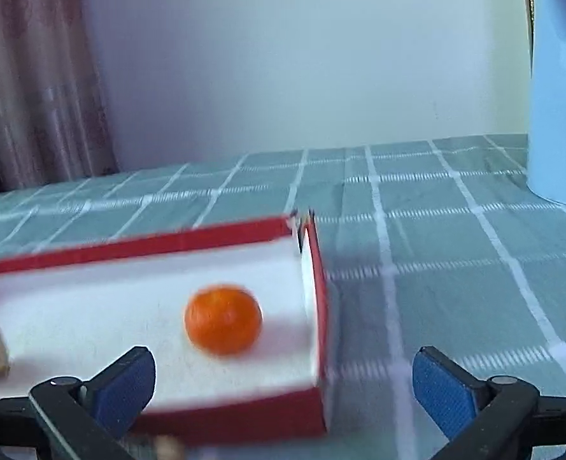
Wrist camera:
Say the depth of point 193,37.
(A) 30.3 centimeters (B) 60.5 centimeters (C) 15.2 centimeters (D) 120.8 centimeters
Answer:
D
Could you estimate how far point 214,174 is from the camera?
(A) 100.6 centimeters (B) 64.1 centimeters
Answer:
B
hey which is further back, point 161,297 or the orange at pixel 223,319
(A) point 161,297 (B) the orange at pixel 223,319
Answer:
A
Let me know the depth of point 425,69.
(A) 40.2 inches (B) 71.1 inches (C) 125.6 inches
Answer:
A
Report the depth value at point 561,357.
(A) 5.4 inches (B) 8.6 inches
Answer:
B
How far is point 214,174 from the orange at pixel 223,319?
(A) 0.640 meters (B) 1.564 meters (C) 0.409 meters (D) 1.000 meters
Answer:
C
